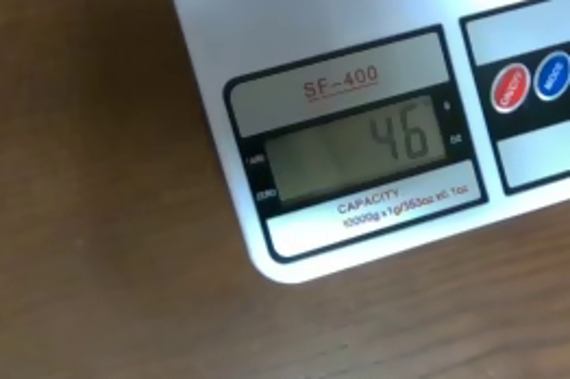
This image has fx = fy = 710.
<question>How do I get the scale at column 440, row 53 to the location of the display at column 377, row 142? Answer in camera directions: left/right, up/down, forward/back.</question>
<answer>1.9 centimetres to the left, then 2.7 centimetres down, then 0.2 centimetres back</answer>
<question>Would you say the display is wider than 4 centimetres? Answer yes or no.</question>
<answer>No</answer>
